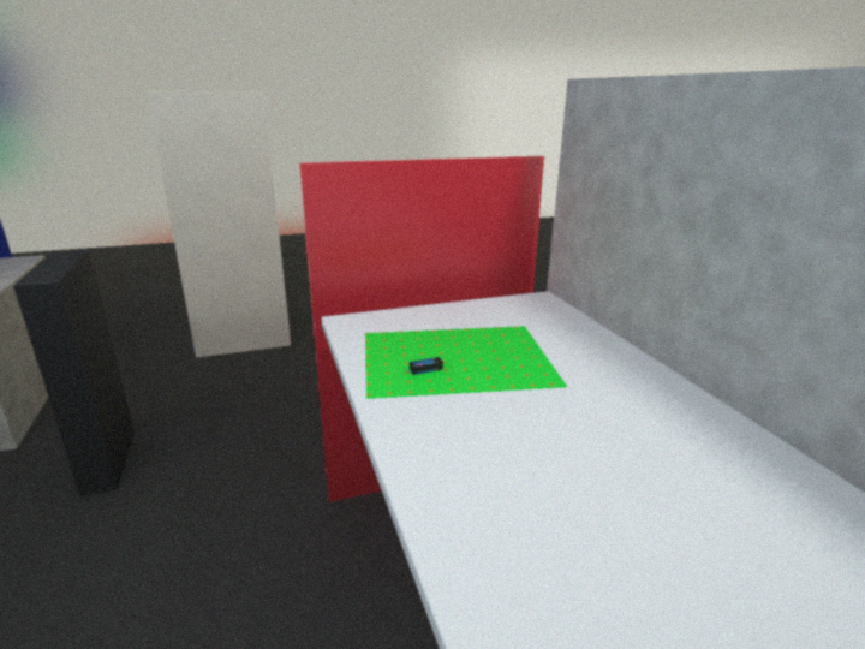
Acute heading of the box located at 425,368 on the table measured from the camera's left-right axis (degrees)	22°
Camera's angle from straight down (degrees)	67°
